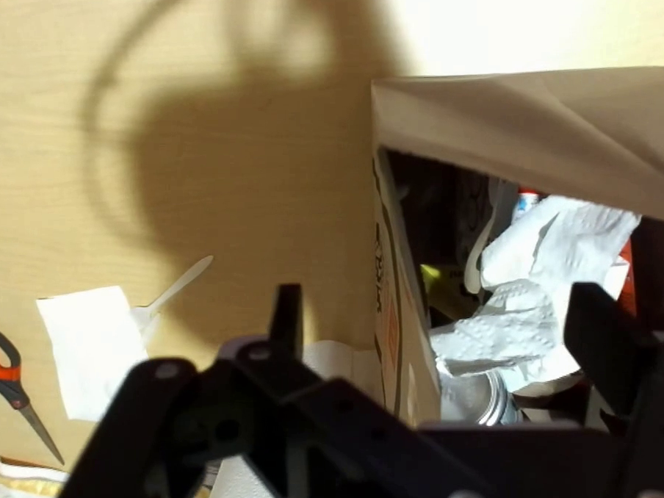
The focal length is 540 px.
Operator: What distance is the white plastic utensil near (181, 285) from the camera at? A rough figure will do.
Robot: 59 centimetres
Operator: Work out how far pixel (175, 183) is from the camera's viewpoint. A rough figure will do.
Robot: 54 centimetres
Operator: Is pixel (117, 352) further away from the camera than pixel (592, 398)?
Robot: yes
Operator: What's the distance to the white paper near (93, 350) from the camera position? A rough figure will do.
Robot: 63 centimetres
